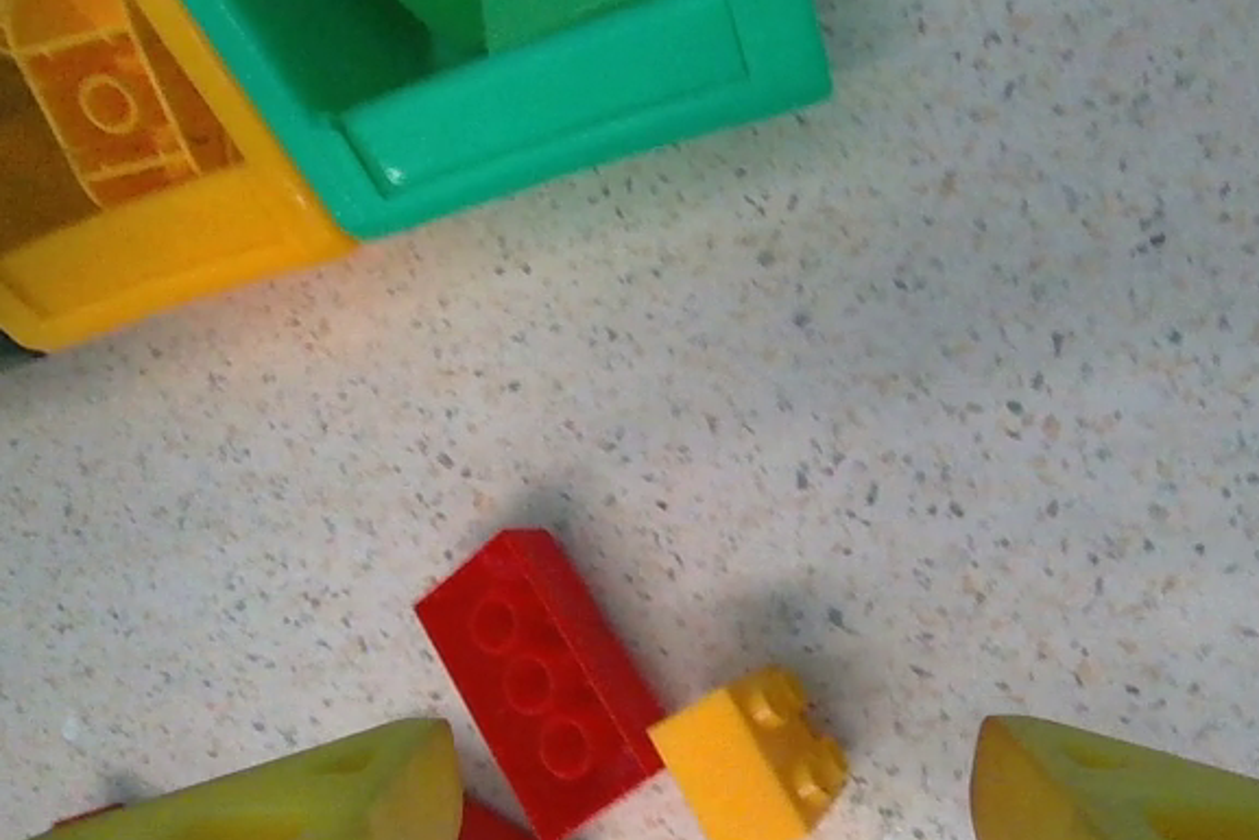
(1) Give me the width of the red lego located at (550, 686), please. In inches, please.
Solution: 1.4
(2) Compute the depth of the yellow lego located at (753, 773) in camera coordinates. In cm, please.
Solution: 16.0
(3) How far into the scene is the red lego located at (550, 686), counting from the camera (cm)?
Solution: 18.9
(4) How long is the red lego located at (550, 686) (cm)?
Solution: 6.3
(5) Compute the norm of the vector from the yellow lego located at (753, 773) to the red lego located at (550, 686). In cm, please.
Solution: 5.3
